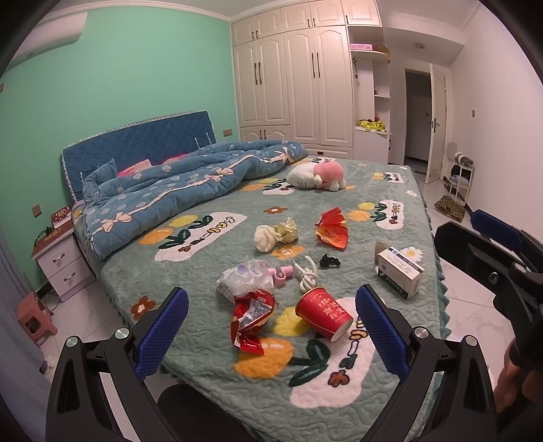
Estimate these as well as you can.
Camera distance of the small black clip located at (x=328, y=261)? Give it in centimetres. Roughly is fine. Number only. 47
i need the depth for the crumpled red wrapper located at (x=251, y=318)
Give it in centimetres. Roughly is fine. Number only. 32
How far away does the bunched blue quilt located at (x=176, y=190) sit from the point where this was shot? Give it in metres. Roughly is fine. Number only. 0.81
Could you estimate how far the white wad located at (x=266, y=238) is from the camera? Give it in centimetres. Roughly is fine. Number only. 54
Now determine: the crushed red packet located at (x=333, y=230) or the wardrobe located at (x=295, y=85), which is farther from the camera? wardrobe
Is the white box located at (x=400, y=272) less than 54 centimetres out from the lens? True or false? True.
